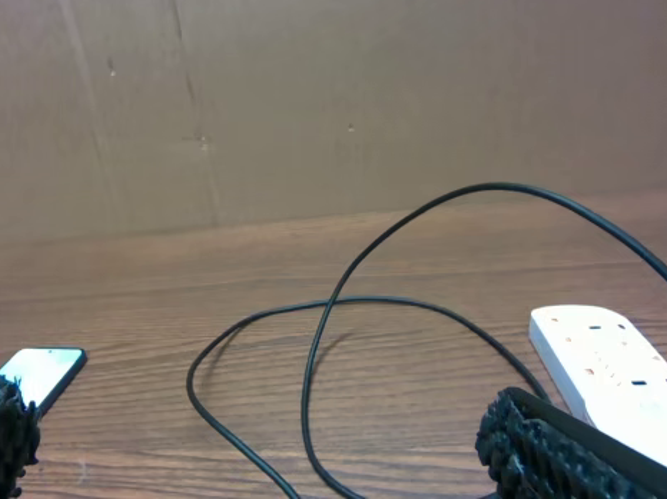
Prompt: Could you work out how far sideways the hand must move to line up with the phone at pixel [42, 369], in centimeters?
Response: About 20 centimeters left, I think.

Prompt: How far must the end effector move forward until its tips are level with the white power strip, in centimeters?
Response: Looks like 14 centimeters.

Prompt: How far must the jaws travel forward to reach the level of the phone at pixel [42, 369], in centimeters?
Response: Roughly 25 centimeters.

Prompt: does the gripper need to shift left to line up with the white power strip
Response: no

